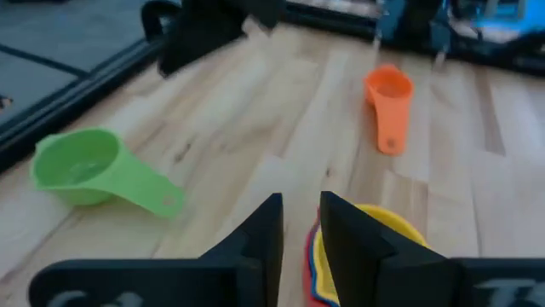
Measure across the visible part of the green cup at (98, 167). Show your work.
Actual size ≈ 11.6 cm
Edges: (32, 159), (164, 176)
Size in the image = sqrt((164 - 32)^2 + (176 - 159)^2) = 133 px
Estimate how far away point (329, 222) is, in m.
0.089
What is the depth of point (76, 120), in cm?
33.2
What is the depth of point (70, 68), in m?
1.991
